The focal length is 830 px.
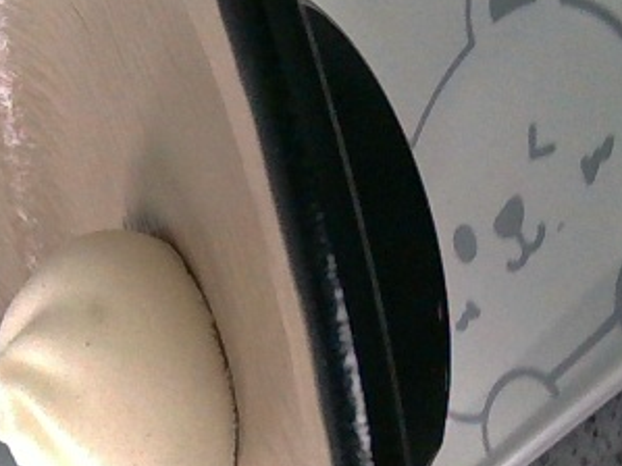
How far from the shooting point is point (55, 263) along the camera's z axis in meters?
0.146

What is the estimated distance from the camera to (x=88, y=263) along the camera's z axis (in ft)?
0.470

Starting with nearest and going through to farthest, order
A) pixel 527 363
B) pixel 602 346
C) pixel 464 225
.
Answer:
pixel 602 346 → pixel 527 363 → pixel 464 225

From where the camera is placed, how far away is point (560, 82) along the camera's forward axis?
18.6cm

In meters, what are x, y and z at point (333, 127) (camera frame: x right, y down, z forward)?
(0.002, -0.007, 0.061)

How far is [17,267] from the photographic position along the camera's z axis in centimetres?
23.7

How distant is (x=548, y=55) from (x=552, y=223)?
0.036m

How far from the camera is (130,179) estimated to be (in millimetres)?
166

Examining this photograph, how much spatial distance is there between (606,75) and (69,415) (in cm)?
12.3

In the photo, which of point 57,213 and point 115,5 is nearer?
point 115,5

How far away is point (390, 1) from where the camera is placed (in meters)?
0.246

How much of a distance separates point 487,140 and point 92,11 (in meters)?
0.099

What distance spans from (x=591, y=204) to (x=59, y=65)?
0.381ft

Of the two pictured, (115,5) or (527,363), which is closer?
(115,5)

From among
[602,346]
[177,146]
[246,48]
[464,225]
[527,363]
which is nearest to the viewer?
[246,48]

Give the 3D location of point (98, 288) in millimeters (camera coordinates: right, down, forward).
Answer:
(-36, 9, 139)

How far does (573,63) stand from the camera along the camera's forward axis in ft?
0.599

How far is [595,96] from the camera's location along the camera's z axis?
17.6 cm

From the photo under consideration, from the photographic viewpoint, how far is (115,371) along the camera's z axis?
5.24 inches

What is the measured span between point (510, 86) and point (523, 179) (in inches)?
0.87

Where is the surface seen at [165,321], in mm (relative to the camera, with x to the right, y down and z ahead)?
(-25, 15, 139)
